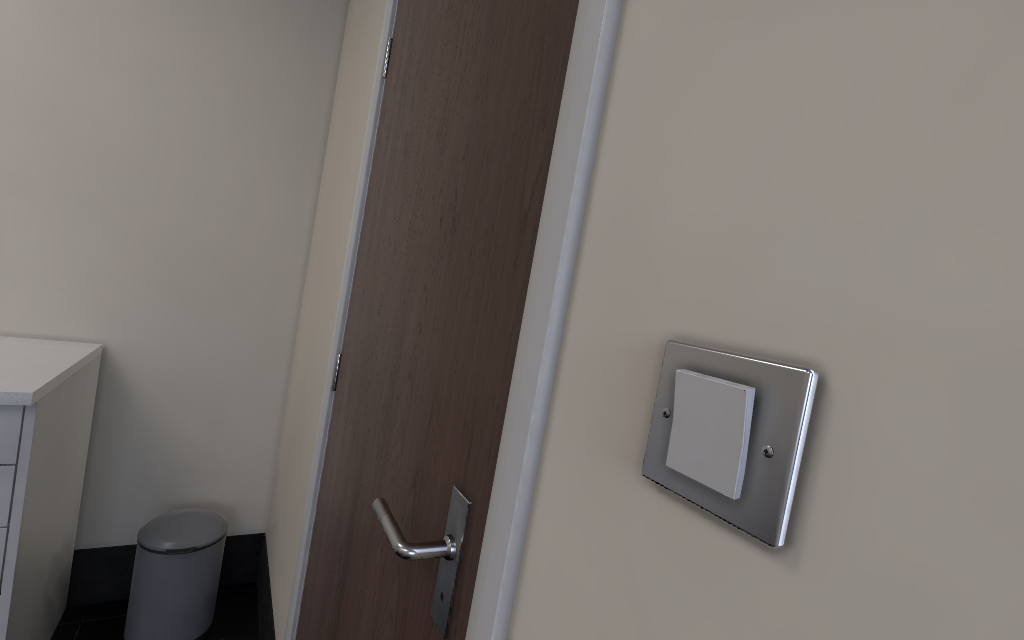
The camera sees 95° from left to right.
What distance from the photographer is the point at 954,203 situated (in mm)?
187

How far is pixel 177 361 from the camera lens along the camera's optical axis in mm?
1683

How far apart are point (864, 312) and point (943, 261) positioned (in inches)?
1.29

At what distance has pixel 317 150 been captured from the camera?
182.0 cm

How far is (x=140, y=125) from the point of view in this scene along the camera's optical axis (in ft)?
5.092

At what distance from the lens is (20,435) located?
1.067 m

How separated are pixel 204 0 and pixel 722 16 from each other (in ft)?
6.417

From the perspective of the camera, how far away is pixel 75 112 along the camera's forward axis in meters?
1.471

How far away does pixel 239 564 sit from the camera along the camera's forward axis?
1.862 metres

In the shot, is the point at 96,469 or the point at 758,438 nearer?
the point at 758,438

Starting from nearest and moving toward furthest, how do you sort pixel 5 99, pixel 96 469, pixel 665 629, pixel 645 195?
pixel 665 629 < pixel 645 195 < pixel 5 99 < pixel 96 469

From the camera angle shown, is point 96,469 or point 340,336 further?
point 96,469

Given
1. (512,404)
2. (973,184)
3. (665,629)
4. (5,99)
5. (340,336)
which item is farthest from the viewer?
(5,99)

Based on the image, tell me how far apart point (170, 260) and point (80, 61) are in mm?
636

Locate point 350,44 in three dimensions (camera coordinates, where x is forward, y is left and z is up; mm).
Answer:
(1641, 559, 954)

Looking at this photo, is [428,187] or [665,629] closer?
[665,629]

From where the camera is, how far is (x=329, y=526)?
1006mm

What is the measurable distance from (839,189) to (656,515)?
203 mm

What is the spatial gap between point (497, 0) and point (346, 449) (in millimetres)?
827

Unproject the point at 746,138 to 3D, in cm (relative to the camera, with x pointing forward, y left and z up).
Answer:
(26.9, -13.3, 10.3)

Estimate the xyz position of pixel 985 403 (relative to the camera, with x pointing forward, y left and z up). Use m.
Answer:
(0.172, -0.172, -0.030)

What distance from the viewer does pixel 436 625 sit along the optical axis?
20.63 inches

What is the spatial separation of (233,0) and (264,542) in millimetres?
1977
